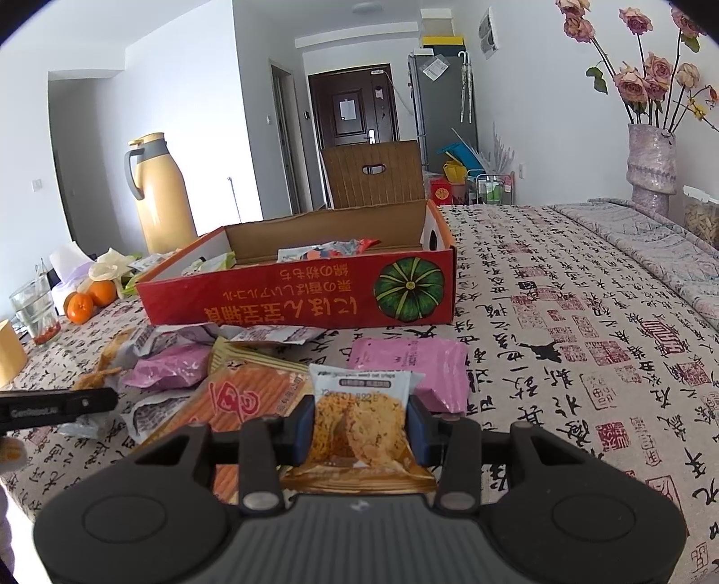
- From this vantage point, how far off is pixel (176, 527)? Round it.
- About 4 cm from the camera.
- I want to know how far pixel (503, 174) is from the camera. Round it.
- Depth: 206 cm.
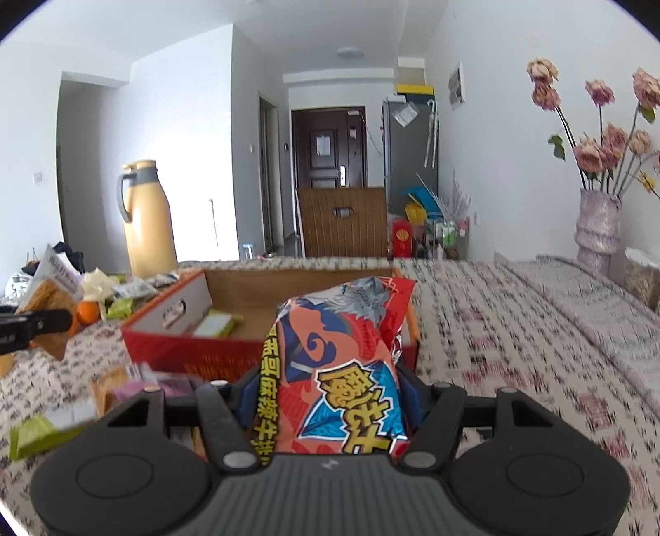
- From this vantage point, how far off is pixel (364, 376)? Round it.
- About 12 cm from the camera.
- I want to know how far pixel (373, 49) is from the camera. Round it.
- Depth: 295 cm.
